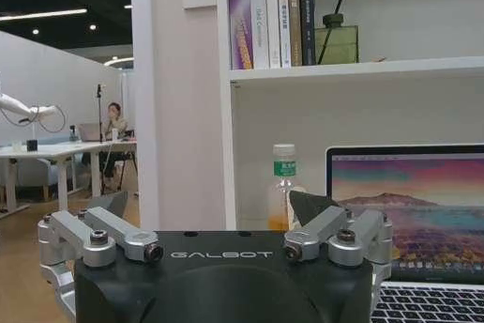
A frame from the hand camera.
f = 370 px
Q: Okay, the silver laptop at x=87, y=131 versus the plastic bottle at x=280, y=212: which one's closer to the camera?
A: plastic bottle
